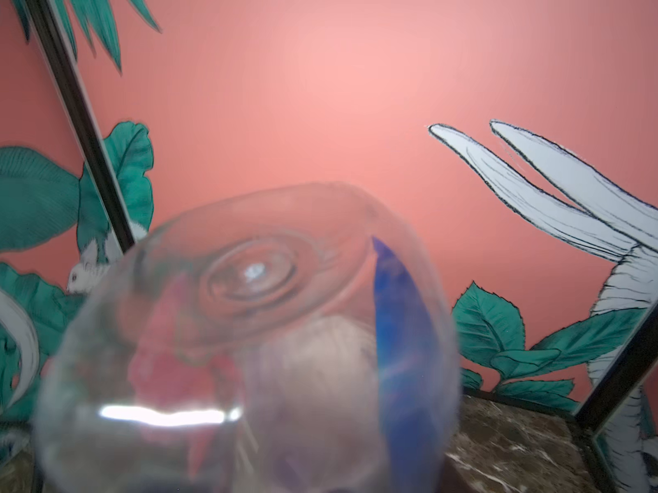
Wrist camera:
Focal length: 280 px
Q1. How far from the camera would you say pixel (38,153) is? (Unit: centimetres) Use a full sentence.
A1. Looking through the camera, pixel (38,153) is about 55.8 cm away.

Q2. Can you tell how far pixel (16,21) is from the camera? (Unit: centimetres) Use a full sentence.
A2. In camera coordinates, pixel (16,21) has a depth of 50.8 cm.

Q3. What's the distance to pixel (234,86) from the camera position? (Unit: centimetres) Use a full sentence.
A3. Looking through the camera, pixel (234,86) is about 53.4 cm away.

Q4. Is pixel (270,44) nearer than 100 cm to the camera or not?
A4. Yes

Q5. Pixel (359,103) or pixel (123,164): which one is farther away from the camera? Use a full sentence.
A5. Comparing how far pixel (359,103) and pixel (123,164) are from the camera, the farther is pixel (123,164).

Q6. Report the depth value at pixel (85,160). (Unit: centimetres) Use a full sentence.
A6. From the viewpoint of this photo, pixel (85,160) is 64.4 cm away.

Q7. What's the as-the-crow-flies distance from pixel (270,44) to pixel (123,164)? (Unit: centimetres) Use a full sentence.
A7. From pixel (270,44) to pixel (123,164) it is 47.5 cm.

